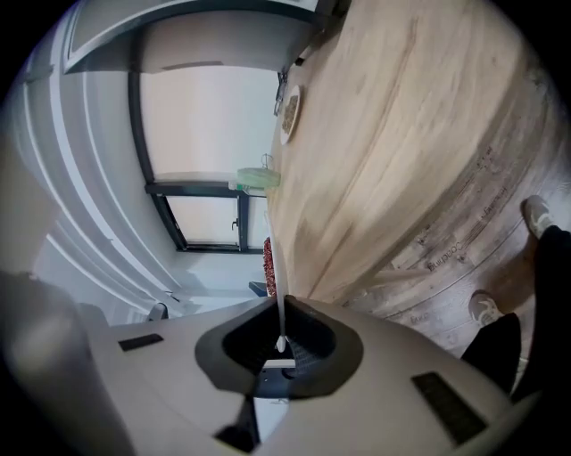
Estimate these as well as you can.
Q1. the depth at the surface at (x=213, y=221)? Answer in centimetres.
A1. Depth: 131.0 centimetres.

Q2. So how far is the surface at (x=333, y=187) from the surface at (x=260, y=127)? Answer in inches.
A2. Somewhere around 36.6 inches.

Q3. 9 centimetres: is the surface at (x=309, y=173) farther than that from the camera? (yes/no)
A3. Yes.

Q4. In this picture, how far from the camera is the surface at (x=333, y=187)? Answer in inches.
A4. Its depth is about 5.3 inches.

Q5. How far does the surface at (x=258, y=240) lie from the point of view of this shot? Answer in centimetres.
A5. 163.0 centimetres from the camera.

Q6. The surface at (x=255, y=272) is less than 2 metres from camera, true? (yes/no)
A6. Yes.

